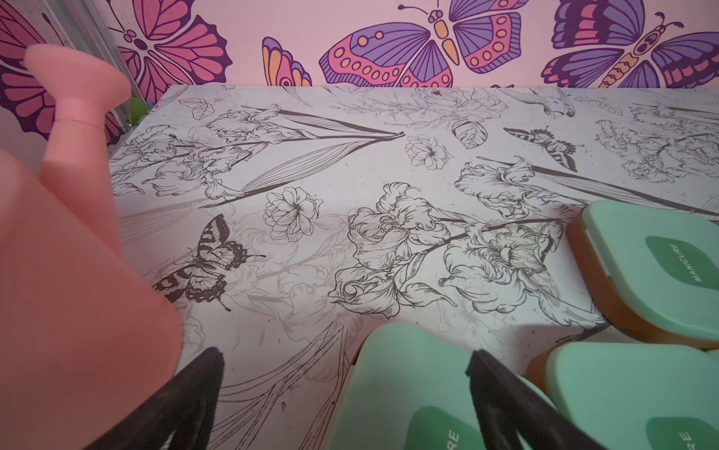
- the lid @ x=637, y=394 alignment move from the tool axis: 154mm right, 49mm down.
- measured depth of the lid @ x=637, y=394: 133mm.
